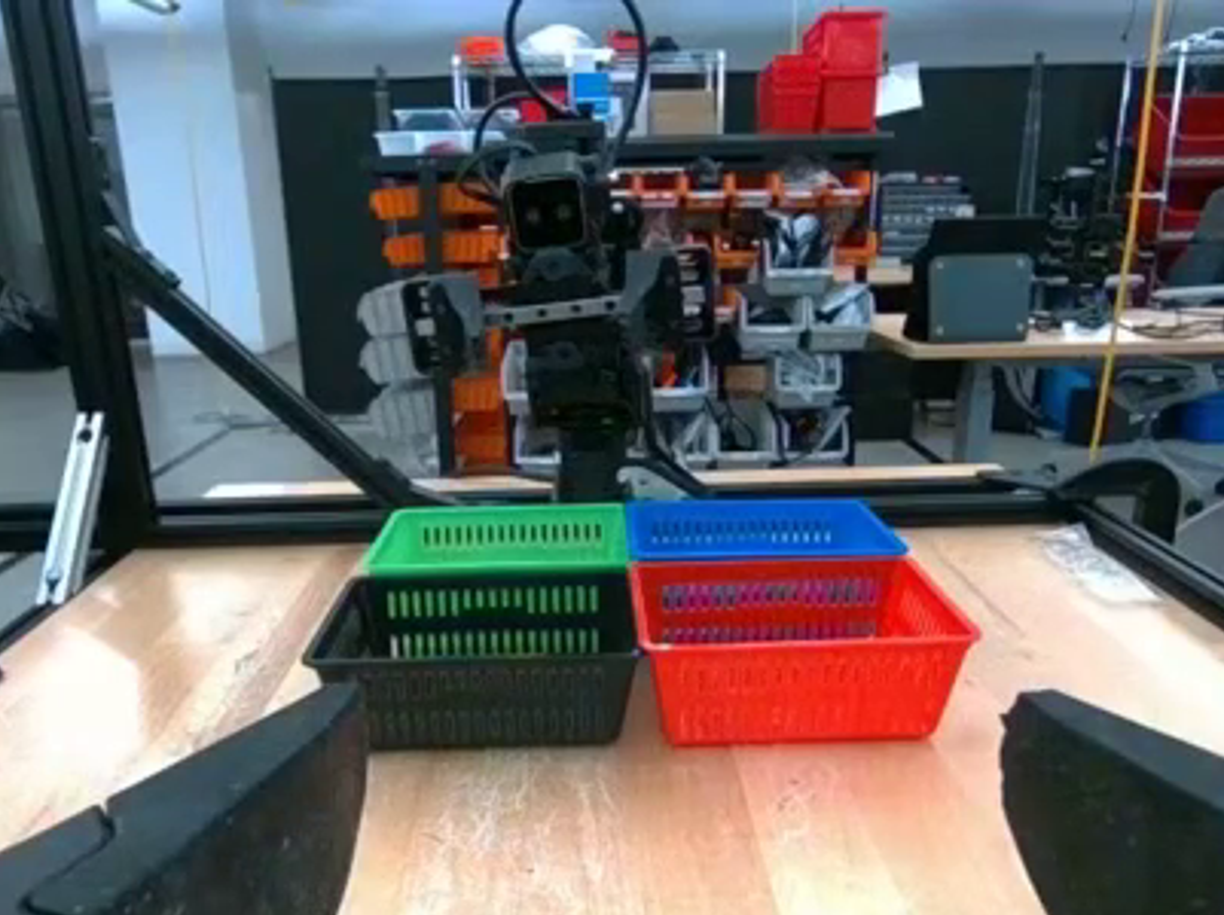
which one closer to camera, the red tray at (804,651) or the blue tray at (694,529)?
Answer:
The red tray
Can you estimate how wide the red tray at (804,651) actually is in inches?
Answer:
About 5.6 inches
